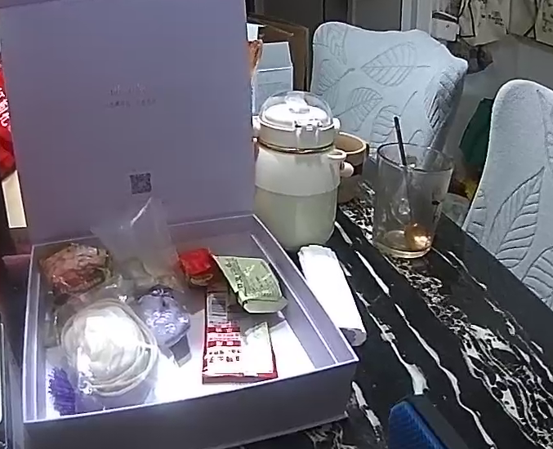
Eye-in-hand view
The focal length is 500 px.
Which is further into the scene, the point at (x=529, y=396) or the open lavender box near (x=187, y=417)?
The point at (x=529, y=396).

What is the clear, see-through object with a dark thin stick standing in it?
A glass cup

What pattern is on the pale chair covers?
Large leaves

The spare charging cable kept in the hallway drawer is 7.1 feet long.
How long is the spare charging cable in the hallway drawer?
The spare charging cable is 7.1 feet long.

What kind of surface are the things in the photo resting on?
A dark, shiny table with white veins

